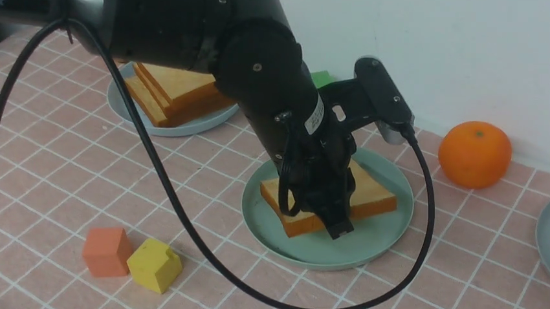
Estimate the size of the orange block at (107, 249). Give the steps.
Actual size ≈ 5.0 cm
Endpoints: (107, 227), (107, 277)
Size in the image = 277 - 227 = 50 px
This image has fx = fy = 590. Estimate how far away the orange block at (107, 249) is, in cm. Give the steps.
Distance from the camera = focal length × actual size / size in the image = 590 × 5.0 / 50 = 59.0 cm
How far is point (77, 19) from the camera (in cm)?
34.8
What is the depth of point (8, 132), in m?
0.77
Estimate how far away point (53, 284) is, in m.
0.60
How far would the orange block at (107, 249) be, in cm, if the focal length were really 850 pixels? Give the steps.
Distance from the camera = focal length × actual size / size in the image = 850 × 5.0 / 50 = 85.0 cm
